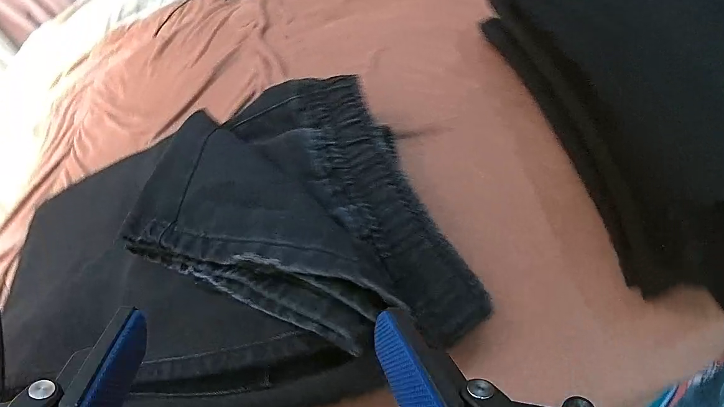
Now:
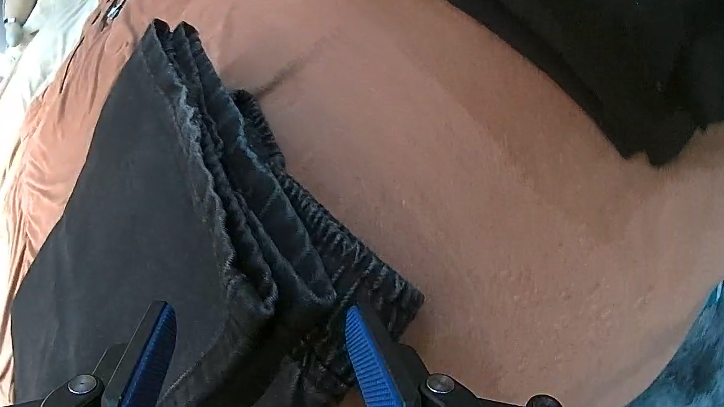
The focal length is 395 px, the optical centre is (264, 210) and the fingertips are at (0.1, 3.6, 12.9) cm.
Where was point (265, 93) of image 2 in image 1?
[401, 137]
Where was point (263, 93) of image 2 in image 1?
[399, 136]
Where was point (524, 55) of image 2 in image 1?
[591, 197]
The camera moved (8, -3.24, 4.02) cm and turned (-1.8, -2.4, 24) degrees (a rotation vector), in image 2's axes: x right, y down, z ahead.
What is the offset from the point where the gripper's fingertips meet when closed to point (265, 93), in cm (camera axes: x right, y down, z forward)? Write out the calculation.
Match in image 1: (401, 137)
Lens distortion: small
With the camera's turn undone = (401, 137) rotated by (1.8, 2.4, -24) degrees = (375, 69)
Shift in x = 375 - 265 = 110 px
Pixels from centre = 375 - 264 = 111 px
Depth = (focal length · move right - pixels from centre · move ahead) / shift = (395 · 8 - 111 · 4.02) / 110 = (3160 - 446.22) / 110 = 2713.78 / 110 = 24.7 cm
Right of the camera ≈ 0.1 cm
Down from the camera ≈ -7.5 cm
Offset = (right, down, depth) - fingertips = (0.1, -7.5, 24.7) - (0.1, 3.6, 12.9) = (0.0, -11.1, 11.8) cm
Between the fingers? no
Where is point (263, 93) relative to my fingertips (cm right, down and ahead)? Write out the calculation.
Match in image 1: (399, 136)
Lens distortion: small
With the camera's turn undone = (399, 136) rotated by (1.8, 2.4, -24) degrees = (373, 69)
Shift in x = 373 - 263 = 110 px
Pixels from centre = 373 - 264 = 109 px
Depth = (focal length · move right - pixels from centre · move ahead) / shift = (395 · 8 - 109 · 4.02) / 110 = (3160 - 438.18) / 110 = 2721.82 / 110 = 24.7 cm
Right of the camera ≈ -0.1 cm
Down from the camera ≈ -7.5 cm
Offset = (right, down, depth) - fingertips = (-0.1, -7.5, 24.7) - (0.1, 3.6, 12.9) = (-0.2, -11.1, 11.8) cm
Between the fingers? no
